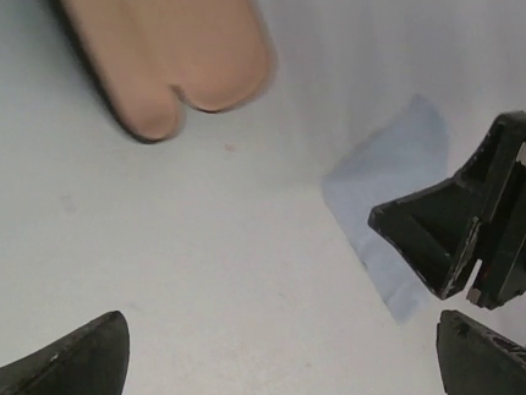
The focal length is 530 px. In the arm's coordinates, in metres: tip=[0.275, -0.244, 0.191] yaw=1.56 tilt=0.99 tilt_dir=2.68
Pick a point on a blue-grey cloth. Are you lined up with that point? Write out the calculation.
Blue-grey cloth: at (398, 164)
Spot straight below the gripper: (111, 284)
Error right in the picture ≈ 0.222 m
Error up in the picture ≈ 0.085 m
Picture right, in the arm's axes = (cos(yaw), sin(yaw)) = (cos(1.56), sin(1.56)) = (0.011, 1.000)
Picture up, in the arm's axes = (-sin(yaw), cos(yaw)) = (-1.000, 0.011)
Move = error right * picture right + error up * picture up = 0.222 * (0.011, 1.000) + 0.085 * (-1.000, 0.011) = (-0.083, 0.223) m
New position = tip + move = (0.275, -0.244) + (-0.083, 0.223) = (0.192, -0.021) m
Length of the move = sqrt((-0.083)^2 + 0.223^2) = 0.238 m
Lined up (within 0.02 m)? 0.238 >= 0.02, so no
